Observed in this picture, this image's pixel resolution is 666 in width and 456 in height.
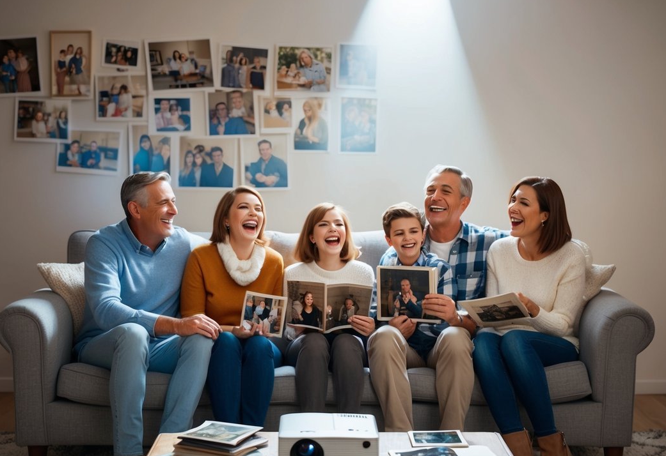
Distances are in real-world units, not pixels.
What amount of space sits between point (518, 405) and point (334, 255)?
92 cm

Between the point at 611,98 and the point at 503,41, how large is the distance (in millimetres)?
641

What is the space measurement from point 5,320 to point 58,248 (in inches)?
49.1

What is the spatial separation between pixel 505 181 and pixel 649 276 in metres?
0.94

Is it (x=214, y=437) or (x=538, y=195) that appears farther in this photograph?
(x=538, y=195)

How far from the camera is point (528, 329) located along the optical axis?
2827 millimetres

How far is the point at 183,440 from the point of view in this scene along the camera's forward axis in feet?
6.05

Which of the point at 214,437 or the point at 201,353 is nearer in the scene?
the point at 214,437

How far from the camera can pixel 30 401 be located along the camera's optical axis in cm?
260

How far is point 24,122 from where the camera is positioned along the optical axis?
3.68 m

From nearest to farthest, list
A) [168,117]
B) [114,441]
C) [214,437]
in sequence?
[214,437] < [114,441] < [168,117]

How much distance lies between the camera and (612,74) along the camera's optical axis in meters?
3.78

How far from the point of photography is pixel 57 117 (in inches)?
145

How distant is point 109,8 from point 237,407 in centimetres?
223

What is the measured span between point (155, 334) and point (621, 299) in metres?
1.78

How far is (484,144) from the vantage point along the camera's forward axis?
3768 mm

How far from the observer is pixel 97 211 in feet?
12.2

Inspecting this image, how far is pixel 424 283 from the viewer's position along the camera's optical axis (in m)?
2.76

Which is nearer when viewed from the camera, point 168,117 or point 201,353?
point 201,353

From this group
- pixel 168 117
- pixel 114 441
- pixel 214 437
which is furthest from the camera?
pixel 168 117

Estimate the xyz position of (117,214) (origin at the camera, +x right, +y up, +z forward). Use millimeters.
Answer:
(-1125, 68, 3728)

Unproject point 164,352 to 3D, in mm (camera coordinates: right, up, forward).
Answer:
(-629, -468, 2666)

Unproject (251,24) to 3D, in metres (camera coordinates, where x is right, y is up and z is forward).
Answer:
(-0.42, 1.05, 3.69)
